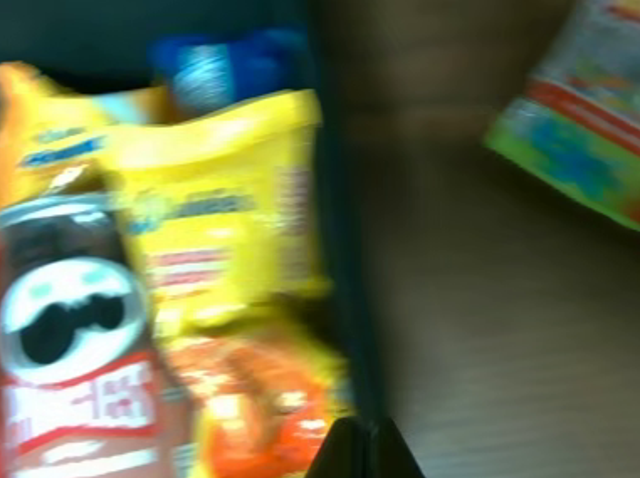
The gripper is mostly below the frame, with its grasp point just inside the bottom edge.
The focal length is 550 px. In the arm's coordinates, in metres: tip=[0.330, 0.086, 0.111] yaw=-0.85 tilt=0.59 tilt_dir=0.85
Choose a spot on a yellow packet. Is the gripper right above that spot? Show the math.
Yellow packet: at (202, 171)
Spot straight below the gripper: (383, 396)
Gap right in the picture ≈ -0.046 m
Gap up in the picture ≈ 0.067 m
Picture right, in the arm's axes = (cos(yaw), sin(yaw)) = (cos(-0.85), sin(-0.85)) = (0.660, -0.751)
Picture up, in the arm's axes = (-sin(yaw), cos(yaw)) = (0.751, 0.660)
Move = gap right × picture right + gap up × picture up = -0.046 × (0.660, -0.751) + 0.067 × (0.751, 0.660) = (0.020, 0.079) m
New position = tip + move = (0.330, 0.086) + (0.020, 0.079) = (0.350, 0.165) m
Length of the move = √(0.020² + 0.079²) = 0.081 m
Lined up (within 0.02 m)? 0.081 ≥ 0.02, so no
